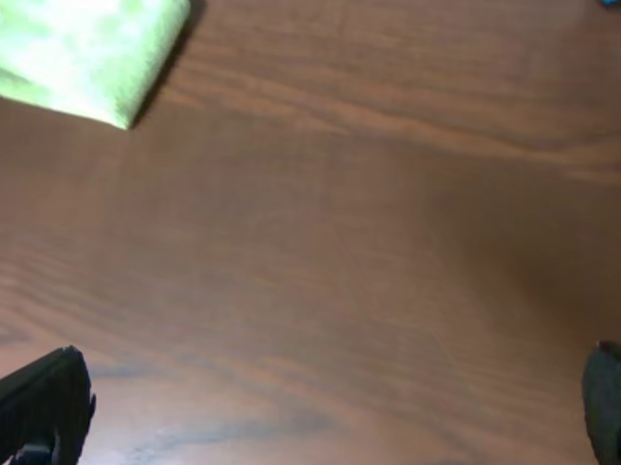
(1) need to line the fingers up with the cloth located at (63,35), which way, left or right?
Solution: left
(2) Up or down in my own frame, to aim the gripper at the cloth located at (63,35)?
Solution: up
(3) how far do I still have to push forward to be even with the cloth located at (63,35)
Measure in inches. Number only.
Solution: 11.8
